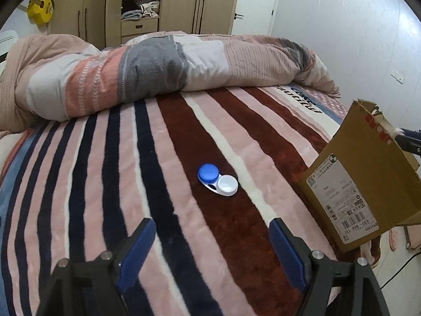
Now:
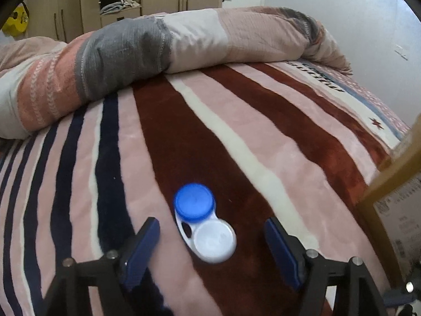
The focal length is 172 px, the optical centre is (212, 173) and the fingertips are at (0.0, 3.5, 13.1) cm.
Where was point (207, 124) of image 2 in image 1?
[207, 130]
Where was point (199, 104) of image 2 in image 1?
[203, 117]
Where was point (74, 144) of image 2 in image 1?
[116, 131]
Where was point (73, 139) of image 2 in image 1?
[114, 129]
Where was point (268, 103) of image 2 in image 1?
[249, 119]
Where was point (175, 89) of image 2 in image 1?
[187, 104]
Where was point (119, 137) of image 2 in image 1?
[152, 131]
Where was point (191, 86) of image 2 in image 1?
[199, 104]
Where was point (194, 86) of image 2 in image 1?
[201, 104]
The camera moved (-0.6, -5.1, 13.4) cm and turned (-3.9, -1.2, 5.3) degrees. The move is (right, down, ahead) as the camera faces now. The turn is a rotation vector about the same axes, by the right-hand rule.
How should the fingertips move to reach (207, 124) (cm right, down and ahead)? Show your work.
In image 1: (207, 130)
Lens distortion: small
With the camera's turn undone = (207, 130) rotated by (3.9, 1.2, -5.3) degrees = (206, 118)
Disparity in y = 118 - 124 = -6 px, too small to triangulate
Estimated depth ~ 20.4 cm
Right of the camera ~ -0.7 cm
Down from the camera ~ -6.0 cm
From the fingertips = (right, down, depth) - fingertips = (-0.7, -6.0, 20.4) - (0.0, 3.5, 13.1) = (-0.7, -9.5, 7.3) cm
Between the fingers? no
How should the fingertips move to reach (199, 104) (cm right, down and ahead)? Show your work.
In image 1: (203, 117)
Lens distortion: small
With the camera's turn undone = (203, 117) rotated by (3.9, 1.2, -5.3) degrees = (201, 105)
Disparity in x = 201 - 199 = 2 px, too small to triangulate
Estimated depth ~ 23.7 cm
Right of the camera ~ -2.0 cm
Down from the camera ~ -10.2 cm
From the fingertips = (right, down, depth) - fingertips = (-2.0, -10.2, 23.7) - (0.0, 3.5, 13.1) = (-2.0, -13.7, 10.6) cm
Between the fingers? no
